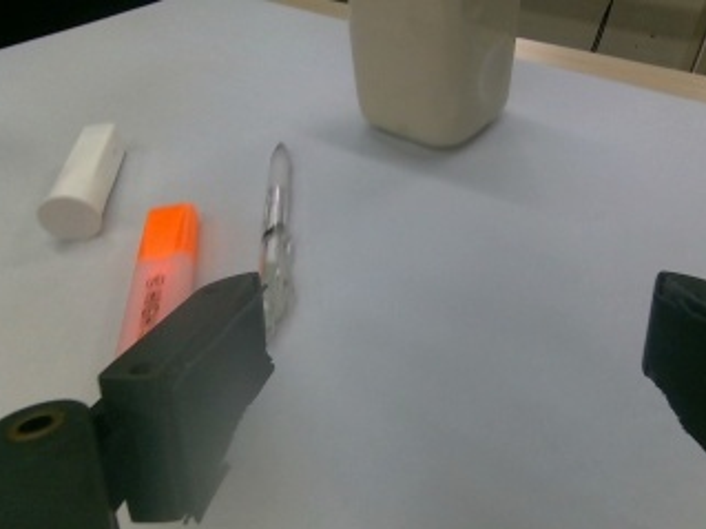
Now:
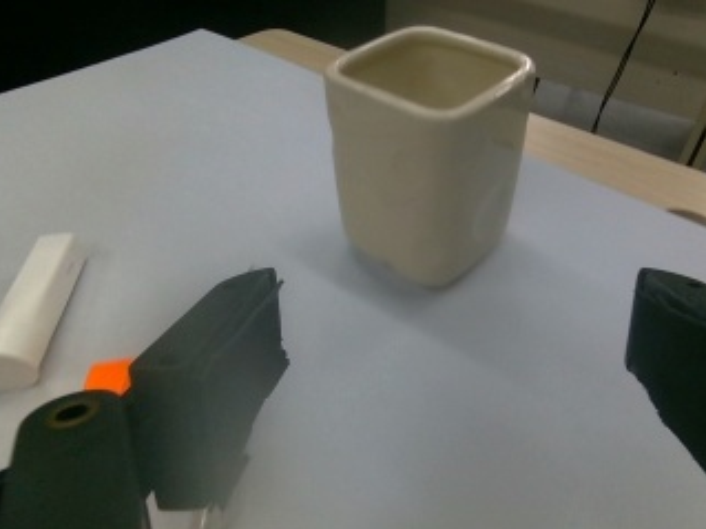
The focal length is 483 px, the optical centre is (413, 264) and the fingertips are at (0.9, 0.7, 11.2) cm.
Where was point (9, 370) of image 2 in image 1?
[77, 217]
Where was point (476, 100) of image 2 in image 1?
out of view
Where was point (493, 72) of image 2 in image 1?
out of view
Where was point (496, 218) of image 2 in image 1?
[498, 84]
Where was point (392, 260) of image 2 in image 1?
[407, 124]
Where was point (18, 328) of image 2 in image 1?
[82, 182]
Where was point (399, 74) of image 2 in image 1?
out of view
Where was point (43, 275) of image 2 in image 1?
[93, 151]
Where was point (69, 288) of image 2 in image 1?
[116, 167]
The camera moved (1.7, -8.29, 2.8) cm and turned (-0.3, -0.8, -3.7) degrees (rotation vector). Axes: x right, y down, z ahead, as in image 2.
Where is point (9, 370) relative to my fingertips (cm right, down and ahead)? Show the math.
Match in image 1: (77, 217)
Lens distortion: small
Without the rotation = (77, 217) rotated by (0.3, 0.8, 3.7) degrees = (90, 194)
Parallax in y = 194 - 370 = -176 px
Pixels from centre = 194 - 264 = -70 px
Depth = (focal length * move down - pixels from centre * move ahead) / parallax = (483 * (-8.29) - (-70) * 2.8) / (-176) = (-4004.07 - (-196)) / (-176) = -3808.07 / (-176) = 21.6 cm
Right of the camera = (x - centre x) * depth / focal length = (9 - 413) * 21.6 / 483 = -18.1 cm
Down from the camera = (y - centre y) * depth / focal length = (370 - 264) * 21.6 / 483 = 4.7 cm
From the fingertips = (right, down, depth) - fingertips = (-18.1, 4.7, 21.6) - (0.9, 0.7, 11.2) = (-19.0, 4.0, 10.4) cm
Between the fingers? no
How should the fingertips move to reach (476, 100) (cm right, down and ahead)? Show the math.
Match in image 1: out of view, so can't triangulate
Estimated depth ≈ 20.0 cm
Right of the camera = (x - centre x) * depth / focal length = (476 - 413) * 20.0 / 483 = 2.6 cm
Down from the camera = (y - centre y) * depth / focal length = (100 - 264) * 20.0 / 483 = -6.8 cm
From the fingertips = (right, down, depth) - fingertips = (2.6, -6.8, 20.0) - (0.9, 0.7, 11.2) = (1.7, -7.5, 8.8) cm
Between the fingers? no
